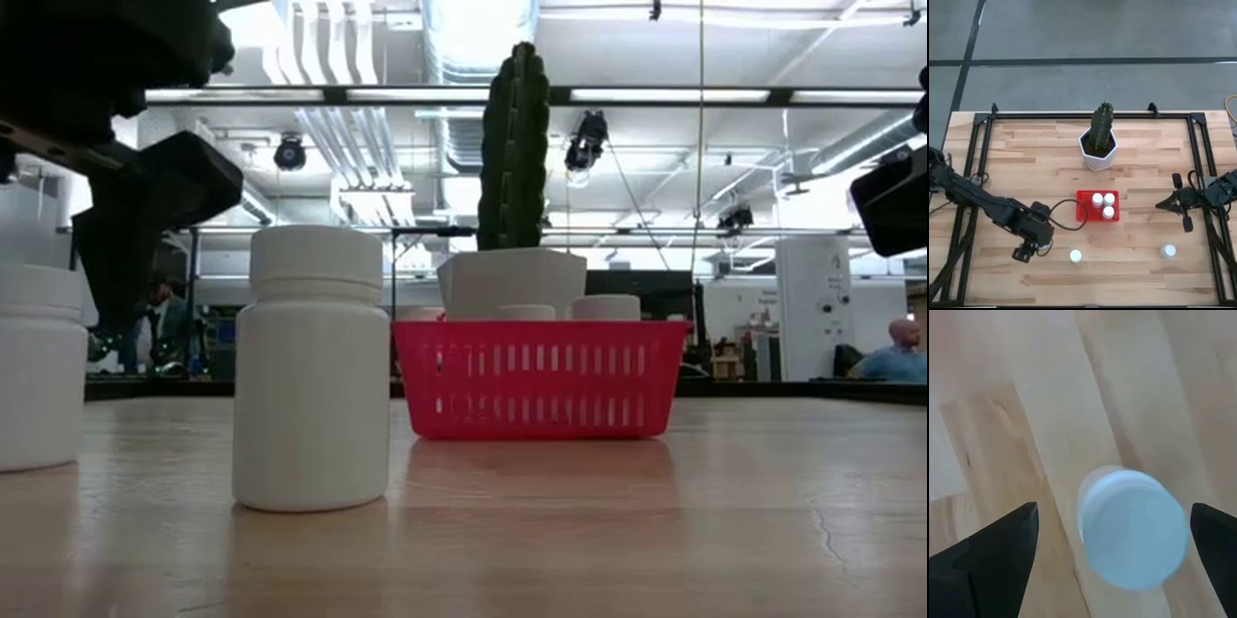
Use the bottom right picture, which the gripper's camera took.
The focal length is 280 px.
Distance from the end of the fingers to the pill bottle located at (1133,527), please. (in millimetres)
11 millimetres.
